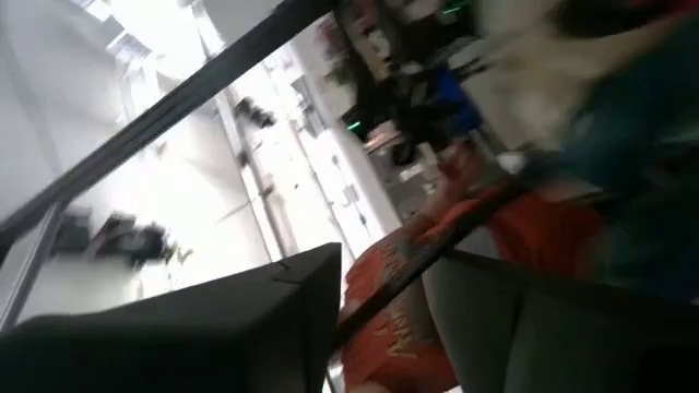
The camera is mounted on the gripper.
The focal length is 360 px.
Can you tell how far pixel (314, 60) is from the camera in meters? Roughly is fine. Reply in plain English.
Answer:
About 4.3 m.
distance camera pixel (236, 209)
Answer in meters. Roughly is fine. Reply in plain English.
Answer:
Close to 3.0 m.
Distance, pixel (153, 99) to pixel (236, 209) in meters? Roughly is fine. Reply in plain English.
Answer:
Roughly 1.3 m.
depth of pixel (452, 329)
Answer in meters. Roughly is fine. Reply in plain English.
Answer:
Pixel (452, 329) sits about 0.1 m away.
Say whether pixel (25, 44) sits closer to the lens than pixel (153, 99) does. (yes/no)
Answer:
Yes.
